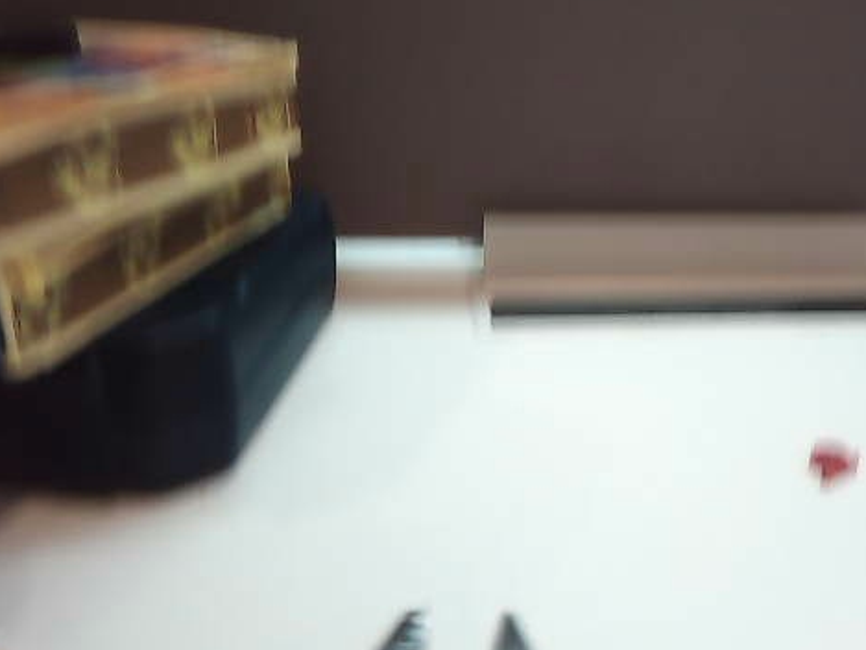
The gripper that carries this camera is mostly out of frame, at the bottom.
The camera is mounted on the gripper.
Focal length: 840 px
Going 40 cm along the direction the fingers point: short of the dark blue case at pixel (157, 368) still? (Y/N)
N
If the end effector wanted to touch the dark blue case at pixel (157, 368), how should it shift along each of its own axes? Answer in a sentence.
Measured from the fingertips in the end effector's frame, the dark blue case at pixel (157, 368) lies 177 mm to the left, 140 mm down and 274 mm forward.
